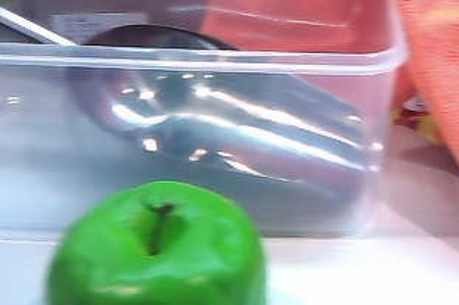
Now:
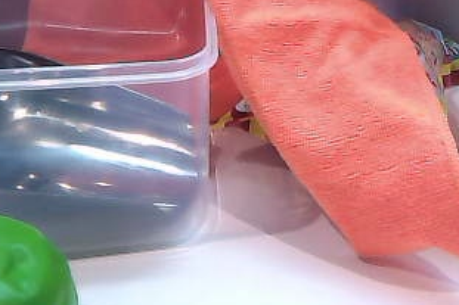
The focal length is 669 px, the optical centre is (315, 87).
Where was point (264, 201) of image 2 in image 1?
[428, 203]
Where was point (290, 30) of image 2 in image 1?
out of view
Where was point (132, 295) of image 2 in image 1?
[302, 281]
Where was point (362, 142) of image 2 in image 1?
out of view
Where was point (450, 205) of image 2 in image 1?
out of view
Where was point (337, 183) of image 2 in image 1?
out of view
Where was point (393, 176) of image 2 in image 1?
out of view
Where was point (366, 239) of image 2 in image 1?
out of view
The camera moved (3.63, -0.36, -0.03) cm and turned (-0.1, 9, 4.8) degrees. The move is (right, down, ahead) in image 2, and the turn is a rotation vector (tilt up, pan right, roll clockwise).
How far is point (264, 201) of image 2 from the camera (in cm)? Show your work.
Match in image 1: (428, 203)
Lens distortion: small
Corrected for the turn = (428, 203) rotated by (0.1, -9, -4.8) degrees = (331, 195)
Parallax in x = 331 - 264 = 67 px
Pixels from centre = 331 - 315 = 16 px
Depth = (focal length * move right - pixels from centre * move ahead) / parallax = (669 * 3.63 - 16 * (-0.03)) / 67 = (2428.47 - (-0.48)) / 67 = 2428.95 / 67 = 36.3 cm
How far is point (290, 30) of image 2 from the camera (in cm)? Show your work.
Match in image 1: out of view, so can't triangulate
Estimated depth ≈ 34.4 cm
